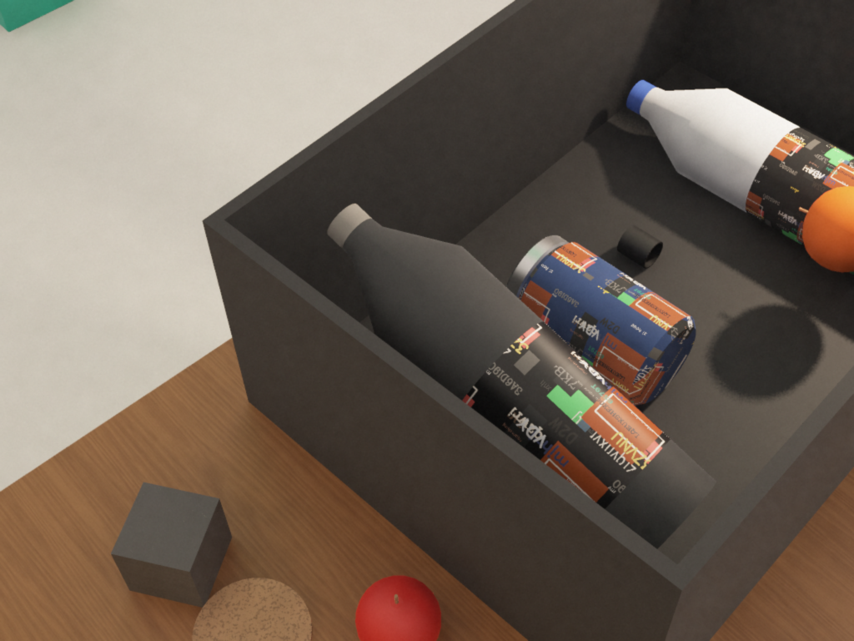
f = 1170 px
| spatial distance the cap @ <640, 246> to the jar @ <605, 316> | 141 mm. |
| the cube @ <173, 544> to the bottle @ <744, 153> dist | 587 mm. |
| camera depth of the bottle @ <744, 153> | 1026 mm. |
